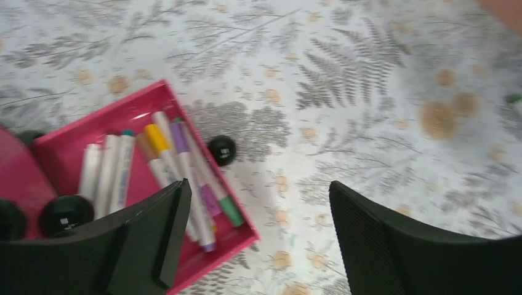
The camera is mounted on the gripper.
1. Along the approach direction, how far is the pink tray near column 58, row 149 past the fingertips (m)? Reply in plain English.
The gripper's remaining advance to be level with the pink tray near column 58, row 149 is 0.075 m.
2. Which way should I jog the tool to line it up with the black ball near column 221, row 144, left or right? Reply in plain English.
From the hand's current position, the black ball near column 221, row 144 is to the left.
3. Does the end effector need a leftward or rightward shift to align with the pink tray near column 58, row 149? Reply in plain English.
To line up with the pink tray near column 58, row 149, the gripper must shift left.
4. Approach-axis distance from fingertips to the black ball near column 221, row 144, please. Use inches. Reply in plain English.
The approach depth from the fingertips to the black ball near column 221, row 144 is about 3.2 in.
